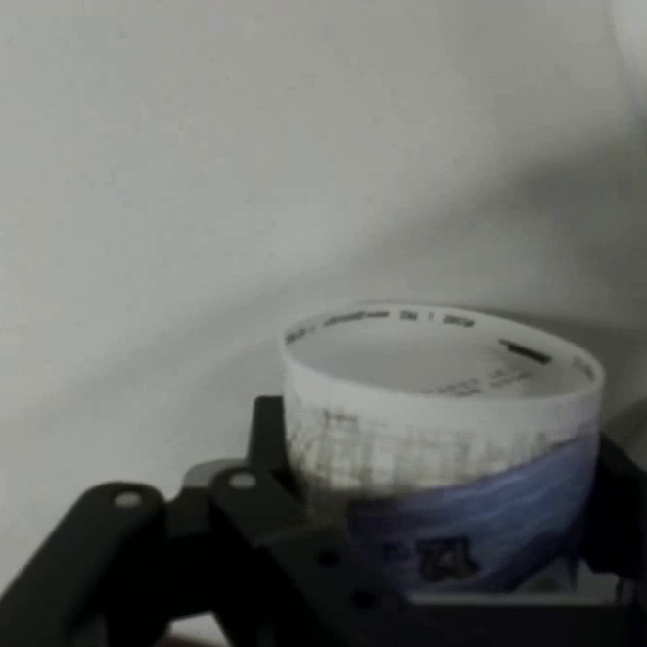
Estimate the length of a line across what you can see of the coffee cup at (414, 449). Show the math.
Actual size ~ 5.6 cm
Edges: (287, 449), (598, 449)
Size in the image = 598 - 287 = 311 px
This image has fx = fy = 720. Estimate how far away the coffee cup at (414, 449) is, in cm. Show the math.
Depth = focal length * actual size / size in the image = 720 * 5.6 / 311 = 13.0 cm
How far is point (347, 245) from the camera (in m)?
0.16
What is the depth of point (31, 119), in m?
0.14
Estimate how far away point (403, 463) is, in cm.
12.2
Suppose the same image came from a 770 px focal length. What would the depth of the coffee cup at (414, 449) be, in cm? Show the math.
Depth = focal length * actual size / size in the image = 770 * 5.6 / 311 = 13.9 cm
